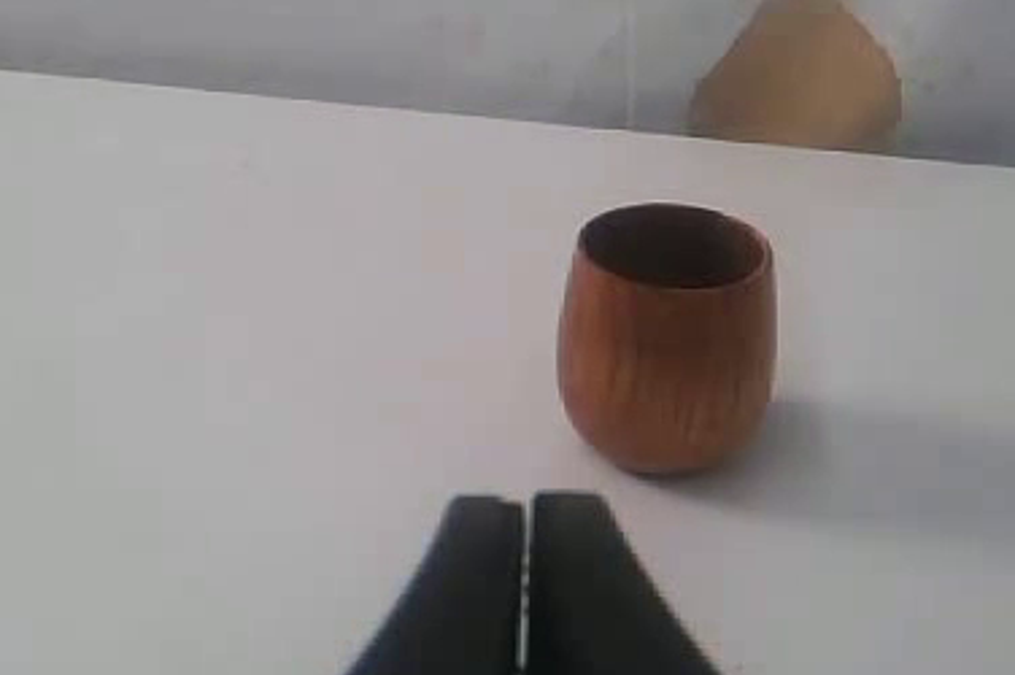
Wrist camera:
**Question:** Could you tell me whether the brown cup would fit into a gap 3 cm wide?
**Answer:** No.

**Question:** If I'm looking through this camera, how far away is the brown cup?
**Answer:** Around 42.5 cm.

